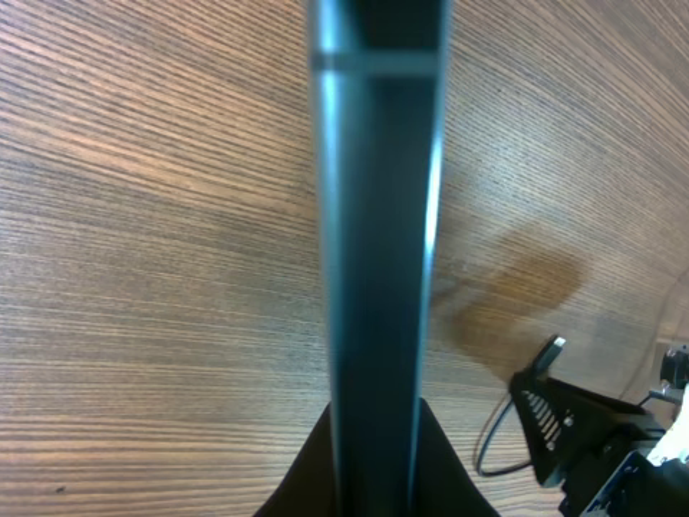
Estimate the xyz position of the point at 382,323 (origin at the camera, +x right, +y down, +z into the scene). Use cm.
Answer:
(0.4, 0.7, 5.1)

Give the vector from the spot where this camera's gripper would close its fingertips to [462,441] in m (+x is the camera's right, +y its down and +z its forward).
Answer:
(0.090, 0.114, 0.273)

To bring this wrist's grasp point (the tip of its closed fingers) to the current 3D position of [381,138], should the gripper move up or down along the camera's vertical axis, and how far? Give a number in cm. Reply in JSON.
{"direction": "up", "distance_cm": 4.5}

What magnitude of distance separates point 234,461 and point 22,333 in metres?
0.14

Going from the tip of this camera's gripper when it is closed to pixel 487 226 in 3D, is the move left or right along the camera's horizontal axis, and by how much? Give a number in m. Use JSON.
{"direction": "right", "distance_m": 0.078}

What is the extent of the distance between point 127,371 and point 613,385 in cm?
41.8

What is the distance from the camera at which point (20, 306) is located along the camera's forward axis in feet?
0.64

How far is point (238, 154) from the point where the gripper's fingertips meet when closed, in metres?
0.14

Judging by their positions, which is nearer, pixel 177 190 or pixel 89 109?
pixel 89 109

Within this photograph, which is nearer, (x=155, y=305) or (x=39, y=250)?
(x=39, y=250)

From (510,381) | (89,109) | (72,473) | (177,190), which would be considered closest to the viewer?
(89,109)

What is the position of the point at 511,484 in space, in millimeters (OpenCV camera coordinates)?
(165, 223, 444)

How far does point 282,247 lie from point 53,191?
0.302 ft

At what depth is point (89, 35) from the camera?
160mm

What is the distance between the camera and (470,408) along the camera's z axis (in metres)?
0.35

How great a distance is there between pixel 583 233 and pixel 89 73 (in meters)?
0.29

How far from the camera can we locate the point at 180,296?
217mm

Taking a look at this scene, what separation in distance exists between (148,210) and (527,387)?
282 millimetres

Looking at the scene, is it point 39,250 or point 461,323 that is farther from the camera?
point 461,323

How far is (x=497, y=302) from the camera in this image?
302 millimetres

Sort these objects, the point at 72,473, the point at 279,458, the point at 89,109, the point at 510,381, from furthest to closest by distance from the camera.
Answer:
the point at 510,381 > the point at 279,458 > the point at 72,473 > the point at 89,109

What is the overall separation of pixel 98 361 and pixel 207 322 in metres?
0.05

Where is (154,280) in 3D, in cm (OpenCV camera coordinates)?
(-8.3, 1.0, 20.9)

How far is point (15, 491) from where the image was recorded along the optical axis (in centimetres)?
23.7

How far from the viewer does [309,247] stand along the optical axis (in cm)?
22.9

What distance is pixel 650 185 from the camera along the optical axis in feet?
1.00

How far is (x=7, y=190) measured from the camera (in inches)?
6.82
